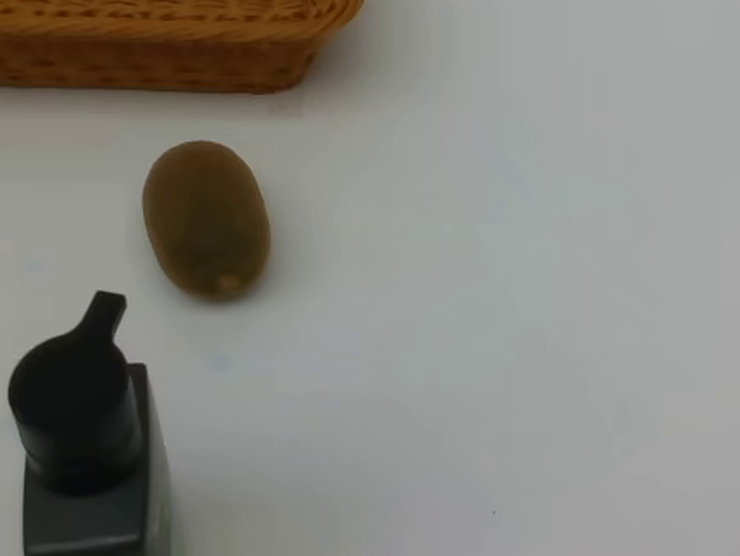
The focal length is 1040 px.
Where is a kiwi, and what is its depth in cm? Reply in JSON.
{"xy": [206, 220], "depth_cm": 44.4}
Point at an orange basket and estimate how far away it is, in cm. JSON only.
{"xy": [90, 49], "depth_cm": 52.2}
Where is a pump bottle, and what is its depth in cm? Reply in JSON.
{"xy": [92, 475], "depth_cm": 27.6}
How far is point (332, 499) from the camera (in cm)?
39.8
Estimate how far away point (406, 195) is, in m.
0.511
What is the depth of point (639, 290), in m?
0.468
